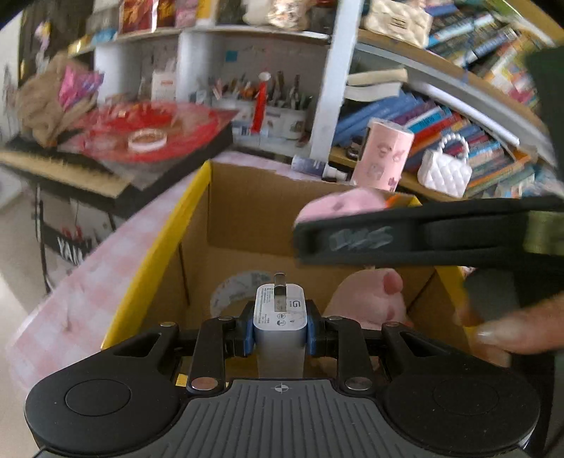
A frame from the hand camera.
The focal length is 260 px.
what depth is the tape roll @ 229,289 at
Use cm.
=> Along the camera's viewing axis, the tape roll @ 229,289 is 25.2 cm out.
i need the depth for the red tray @ 191,128
Use cm.
=> Looking through the camera, the red tray @ 191,128 is about 50.3 cm away.
Can you tell how far pixel 392,291 is from the camera in cm?
=> From the viewpoint of this photo, pixel 392,291 is 21.3 cm away.
